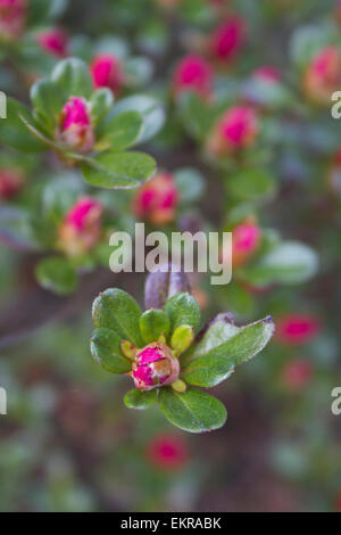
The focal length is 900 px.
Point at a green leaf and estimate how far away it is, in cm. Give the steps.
Position in the image: (224, 351)
Edges: (182, 378), (272, 320)
Size in the image = sqrt((272 - 182)^2 + (378 - 320)^2) = 107 px
True size ≈ 2.2 cm
Depth = focal length * true size / size in the image = 900 * 2.2 / 107 = 18.5 cm
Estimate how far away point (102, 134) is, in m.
0.217
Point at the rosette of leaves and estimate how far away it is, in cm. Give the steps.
Position in the image: (182, 344)
Edges: (93, 303), (227, 376)
Size in the image = sqrt((227 - 93)^2 + (376 - 303)^2) = 153 px
True size ≈ 3.2 cm
Depth = focal length * true size / size in the image = 900 * 3.2 / 153 = 18.8 cm
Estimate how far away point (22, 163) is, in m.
0.286
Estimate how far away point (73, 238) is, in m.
0.241
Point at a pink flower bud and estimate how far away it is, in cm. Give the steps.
Position in the image: (81, 227)
Edges: (68, 254), (93, 199)
Size in the image = sqrt((93 - 68)^2 + (254 - 199)^2) = 60 px
True size ≈ 1.6 cm
Depth = focal length * true size / size in the image = 900 * 1.6 / 60 = 24.0 cm
